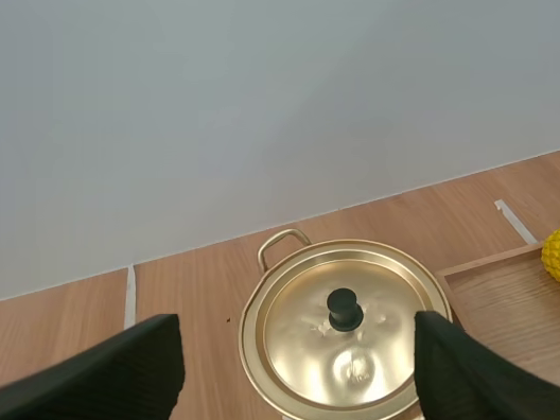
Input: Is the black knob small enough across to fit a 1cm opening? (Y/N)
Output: N
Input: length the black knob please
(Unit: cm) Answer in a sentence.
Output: It's about 3.3cm long.
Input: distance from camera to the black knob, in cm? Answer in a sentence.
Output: It's about 31.4cm away.
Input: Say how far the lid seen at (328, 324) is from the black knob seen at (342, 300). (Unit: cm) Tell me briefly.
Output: Looks like 2.8cm.
